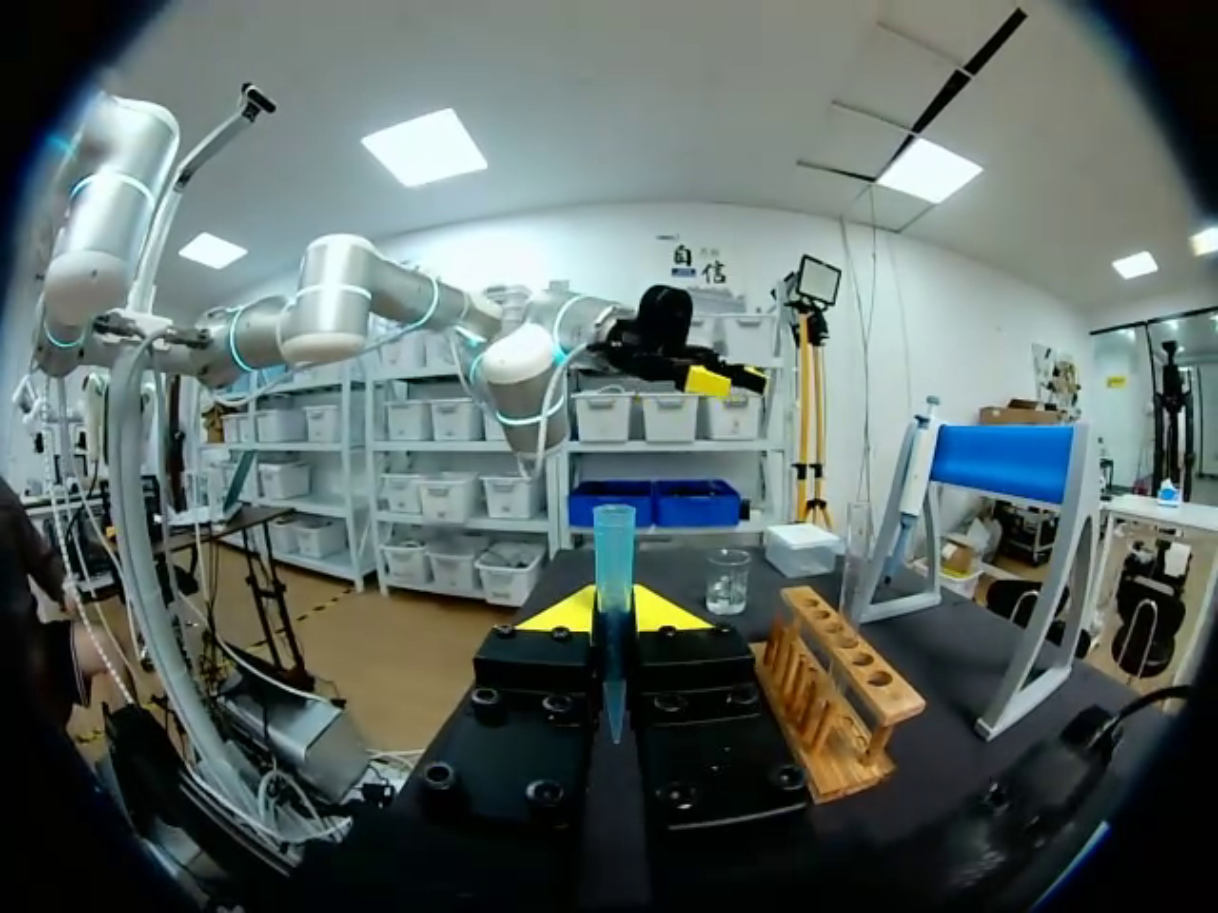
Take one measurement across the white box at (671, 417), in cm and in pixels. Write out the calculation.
Physical size: about 24.5 cm
Endpoints: (644, 417), (695, 417)
Size in the image = 695 - 644 = 51 px
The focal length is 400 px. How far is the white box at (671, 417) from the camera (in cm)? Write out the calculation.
Distance from the camera = focal length * physical size / size in the image = 400 * 24.5 / 51 = 192.2 cm
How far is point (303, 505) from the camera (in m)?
2.154
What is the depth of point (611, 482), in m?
2.441
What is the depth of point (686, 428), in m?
1.900
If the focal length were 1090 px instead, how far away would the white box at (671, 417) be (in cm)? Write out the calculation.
Distance from the camera = focal length * physical size / size in the image = 1090 * 24.5 / 51 = 523.6 cm
